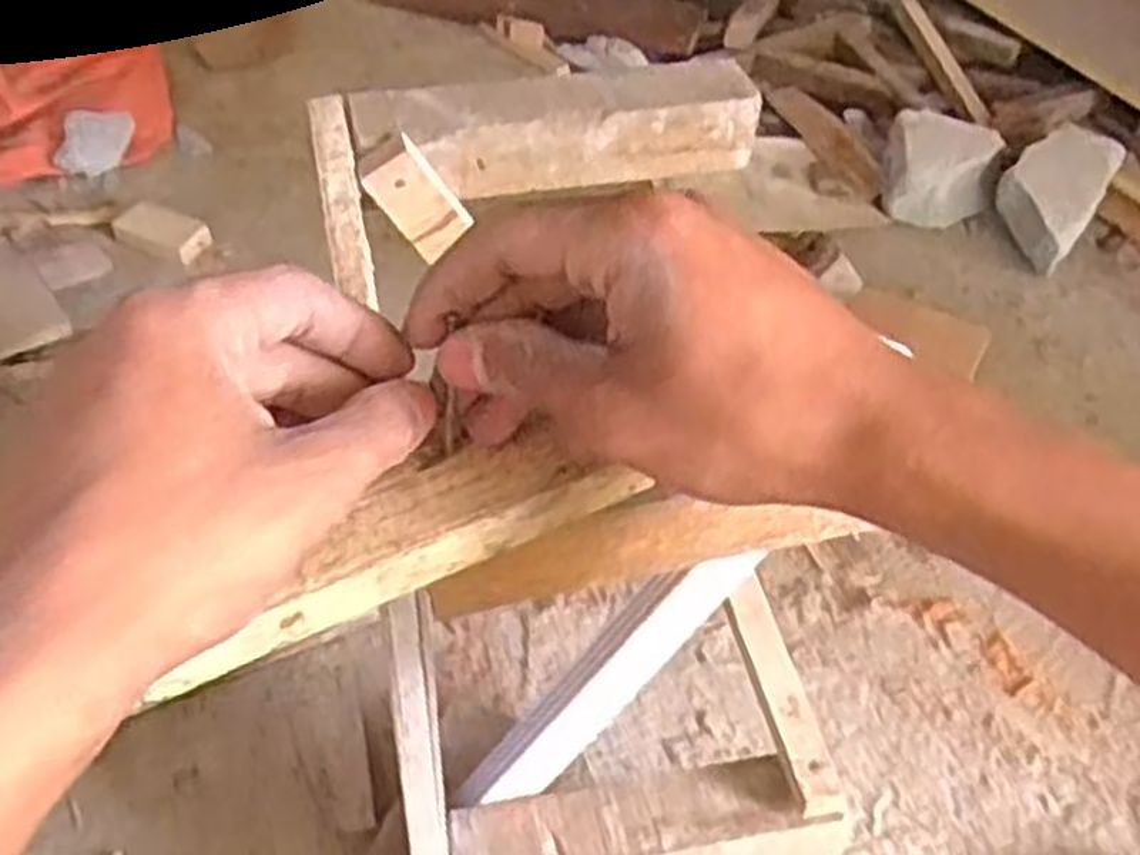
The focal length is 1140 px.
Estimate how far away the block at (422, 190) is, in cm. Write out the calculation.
Edges: (371, 147), (452, 244)
Physical span ≈ 5.8 cm
Apparent span = sqrt((452 - 371)^2 + (244 - 147)^2) = 126 px
Distance from the camera = focal length * physical span / apparent span = 1140 * 5.8 / 126 = 52.5 cm
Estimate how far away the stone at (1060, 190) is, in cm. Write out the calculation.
Edges: (1116, 140), (1032, 268)
Physical span ≈ 13.8 cm
Apparent span = sqrt((1116 - 1032)^2 + (268 - 140)^2) = 153 px
Distance from the camera = focal length * physical span / apparent span = 1140 * 13.8 / 153 = 102.8 cm
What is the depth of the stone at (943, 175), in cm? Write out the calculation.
Edges: (883, 166), (1000, 166)
Physical span ≈ 10.8 cm
Apparent span = 1000 - 883 = 117 px
Distance from the camera = focal length * physical span / apparent span = 1140 * 10.8 / 117 = 105.2 cm
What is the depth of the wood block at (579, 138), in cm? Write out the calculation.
Edges: (354, 148), (762, 109)
Physical span ≈ 19.9 cm
Apparent span = sqrt((762 - 354)^2 + (148 - 109)^2) = 410 px
Distance from the camera = focal length * physical span / apparent span = 1140 * 19.9 / 410 = 55.3 cm
